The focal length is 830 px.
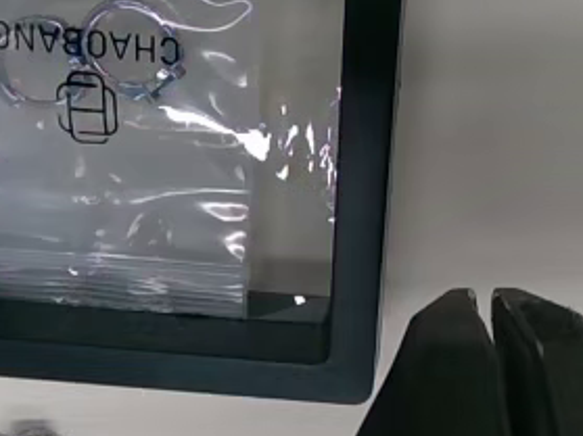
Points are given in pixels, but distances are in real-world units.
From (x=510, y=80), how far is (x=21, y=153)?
0.240 ft

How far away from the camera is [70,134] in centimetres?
12.5

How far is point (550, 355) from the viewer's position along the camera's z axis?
0.075 meters

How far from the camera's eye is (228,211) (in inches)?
5.09

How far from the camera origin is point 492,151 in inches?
4.78

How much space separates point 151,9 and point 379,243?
0.147 feet

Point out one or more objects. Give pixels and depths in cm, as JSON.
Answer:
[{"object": "display case", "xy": [120, 107], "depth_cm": 12.3}]

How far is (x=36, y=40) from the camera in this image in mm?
119

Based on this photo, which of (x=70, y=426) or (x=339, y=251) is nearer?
(x=339, y=251)

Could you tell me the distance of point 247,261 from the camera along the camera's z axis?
132 mm

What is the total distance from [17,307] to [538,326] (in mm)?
86

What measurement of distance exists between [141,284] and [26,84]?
0.034 metres

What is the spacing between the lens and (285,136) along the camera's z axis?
0.124 m

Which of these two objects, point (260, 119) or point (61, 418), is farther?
point (61, 418)

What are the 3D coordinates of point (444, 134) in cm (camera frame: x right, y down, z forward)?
(2.3, -1.3, 12.1)

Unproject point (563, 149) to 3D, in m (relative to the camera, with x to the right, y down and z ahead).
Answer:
(0.041, -0.011, 0.120)

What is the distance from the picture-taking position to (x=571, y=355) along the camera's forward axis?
0.243 feet
